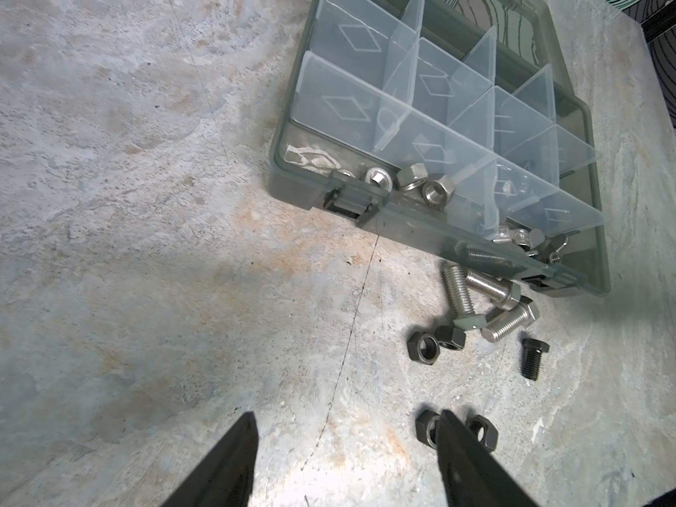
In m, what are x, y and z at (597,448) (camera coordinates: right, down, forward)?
(0.247, 0.174, 0.257)

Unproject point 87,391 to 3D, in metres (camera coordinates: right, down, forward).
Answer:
(-0.124, 0.064, 0.143)

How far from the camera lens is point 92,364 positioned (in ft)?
0.48

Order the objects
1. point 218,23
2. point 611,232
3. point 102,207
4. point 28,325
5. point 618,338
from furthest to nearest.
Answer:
1. point 611,232
2. point 618,338
3. point 218,23
4. point 102,207
5. point 28,325

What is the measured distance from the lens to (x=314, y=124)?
21.5 cm

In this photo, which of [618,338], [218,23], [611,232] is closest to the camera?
[218,23]

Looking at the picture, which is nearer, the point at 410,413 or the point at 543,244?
the point at 410,413

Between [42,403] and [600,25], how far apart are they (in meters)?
0.81

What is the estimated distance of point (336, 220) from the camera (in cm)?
21.4

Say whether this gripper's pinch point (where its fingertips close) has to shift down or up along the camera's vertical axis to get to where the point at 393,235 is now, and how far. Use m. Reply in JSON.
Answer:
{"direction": "up", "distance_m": 0.065}

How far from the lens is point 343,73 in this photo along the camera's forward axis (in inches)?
6.73

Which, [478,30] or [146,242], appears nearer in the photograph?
[146,242]

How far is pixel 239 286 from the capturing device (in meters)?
0.18

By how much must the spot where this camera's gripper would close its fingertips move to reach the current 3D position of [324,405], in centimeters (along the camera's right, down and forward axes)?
(-1.1, 3.8, 8.7)

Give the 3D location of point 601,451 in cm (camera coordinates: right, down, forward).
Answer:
(25.2, 17.7, 25.8)

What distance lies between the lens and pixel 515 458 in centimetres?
22.2

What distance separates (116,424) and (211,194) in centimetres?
12.6

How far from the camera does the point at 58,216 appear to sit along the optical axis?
0.510ft

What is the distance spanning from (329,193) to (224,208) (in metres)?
0.07

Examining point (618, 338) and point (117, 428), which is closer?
point (117, 428)

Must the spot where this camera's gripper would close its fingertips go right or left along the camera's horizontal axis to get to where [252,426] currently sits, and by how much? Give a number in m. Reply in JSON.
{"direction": "left", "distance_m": 0.029}

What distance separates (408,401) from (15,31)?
320 millimetres

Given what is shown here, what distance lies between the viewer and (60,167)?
161 millimetres

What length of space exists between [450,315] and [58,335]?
0.813 ft

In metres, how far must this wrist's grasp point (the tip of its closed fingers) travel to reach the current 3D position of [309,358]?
0.09

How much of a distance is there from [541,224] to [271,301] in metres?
0.27

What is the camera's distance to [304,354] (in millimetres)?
183
